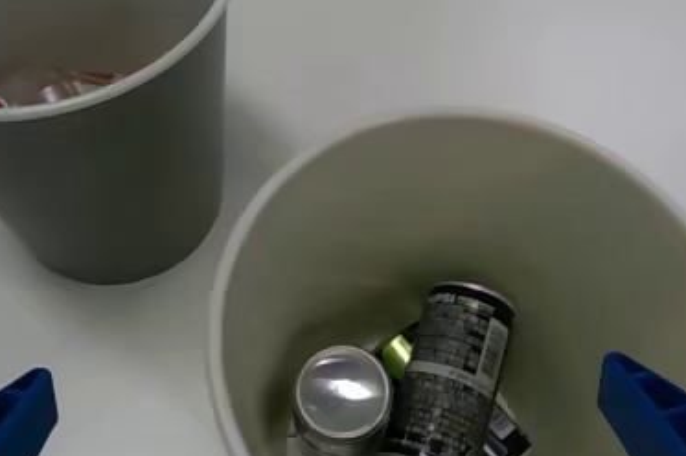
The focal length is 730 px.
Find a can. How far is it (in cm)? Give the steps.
Location: (341, 407)
Opposite edges: (293, 409), (390, 409)
Size in pixels = 390 − 293 = 97 px
Real size ≈ 5.0 cm
Depth = focal length × real size ÷ size in pixels = 730 × 5.0 ÷ 97 = 37.6 cm
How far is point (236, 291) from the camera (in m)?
0.293
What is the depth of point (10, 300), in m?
0.508
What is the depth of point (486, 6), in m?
0.696
